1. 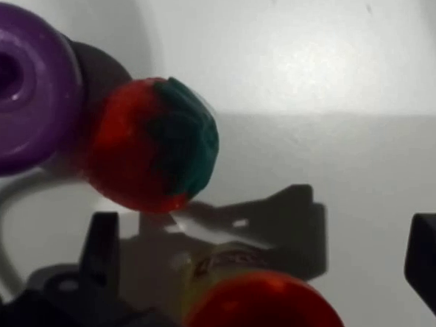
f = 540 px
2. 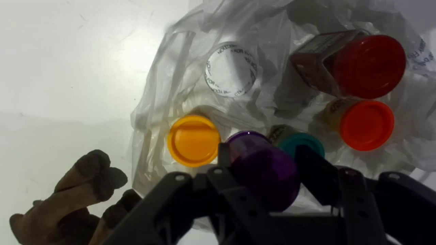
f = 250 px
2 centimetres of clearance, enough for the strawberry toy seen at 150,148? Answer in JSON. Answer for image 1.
{"answer": false}

